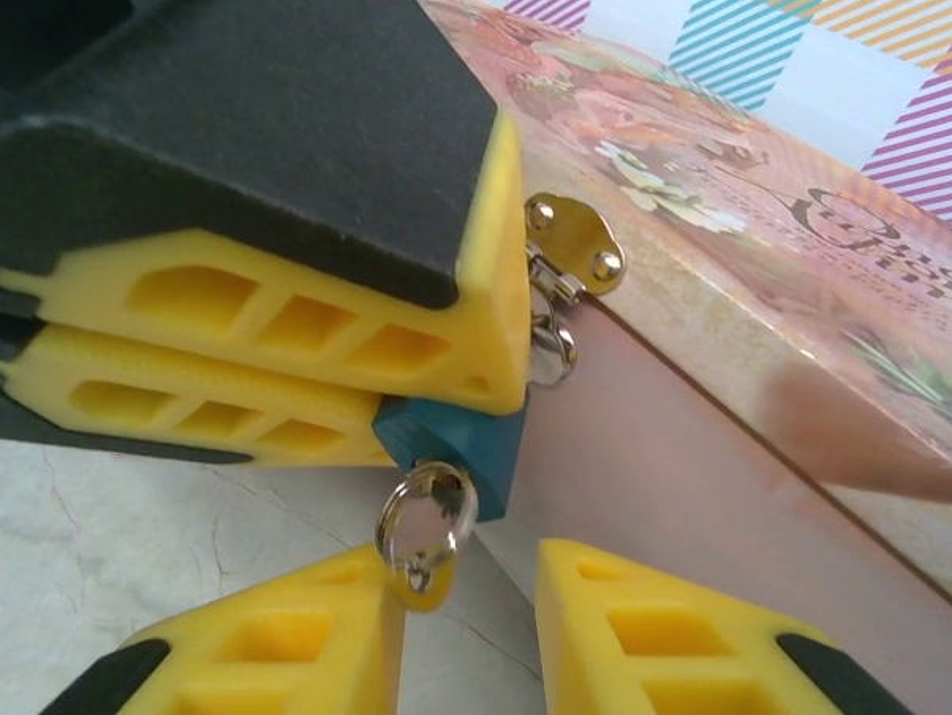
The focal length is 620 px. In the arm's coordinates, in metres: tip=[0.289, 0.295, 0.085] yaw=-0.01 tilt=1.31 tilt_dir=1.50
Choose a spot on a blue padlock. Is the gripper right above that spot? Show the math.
Blue padlock: pixel (445, 445)
Spot straight below the gripper: (470, 572)
Gap right in the picture ~ -0.008 m
Gap up in the picture ~ 0.006 m
Picture right, in the arm's axes = (cos(yaw), sin(yaw)) = (cos(-0.01), sin(-0.01)) = (1.000, -0.010)
Picture up, in the arm's axes = (-sin(yaw), cos(yaw)) = (0.010, 1.000)
Move = gap right * picture right + gap up * picture up = -0.008 * (1.000, -0.010) + 0.006 * (0.010, 1.000) = (-0.008, 0.006) m
New position = tip + move = (0.289, 0.295) + (-0.008, 0.006) = (0.281, 0.301) m
Length of the move = sqrt((-0.008)**2 + 0.006**2) = 0.010 m
Lined up (within 0.02 m)? 0.010 < 0.02, so yes
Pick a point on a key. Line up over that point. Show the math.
Key: pixel (423, 544)
Spot straight below the gripper: (470, 572)
Gap right in the picture ~ -0.010 m
Gap up in the picture ~ -0.005 m, after correcting for the viewing angle (in raw pixels, the point is above the landing spot)
Picture right, in the arm's axes = (cos(yaw), sin(yaw)) = (cos(-0.01), sin(-0.01)) = (1.000, -0.010)
Picture up, in the arm's axes = (-sin(yaw), cos(yaw)) = (0.010, 1.000)
Move = gap right * picture right + gap up * picture up = -0.010 * (1.000, -0.010) + (-0.005) * (0.010, 1.000) = (-0.010, -0.005) m
New position = tip + move = (0.289, 0.295) + (-0.010, -0.005) = (0.279, 0.290) m
Length of the move = sqrt((-0.010)**2 + (-0.005)**2) = 0.011 m
Already lined up (within 0.02 m)? 0.011 < 0.02, so yes
